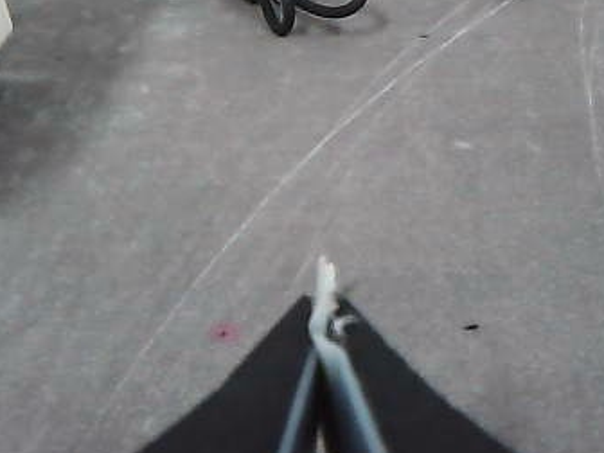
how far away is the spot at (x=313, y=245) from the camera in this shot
It's 0.332 meters away.
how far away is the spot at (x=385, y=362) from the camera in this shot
It's 0.104 meters away.
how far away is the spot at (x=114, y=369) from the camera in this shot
It's 0.289 meters away.
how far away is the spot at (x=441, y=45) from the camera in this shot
It's 0.467 meters away.
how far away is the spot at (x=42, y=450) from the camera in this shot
It's 0.265 meters away.
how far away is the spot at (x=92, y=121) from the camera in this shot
It's 0.429 meters away.
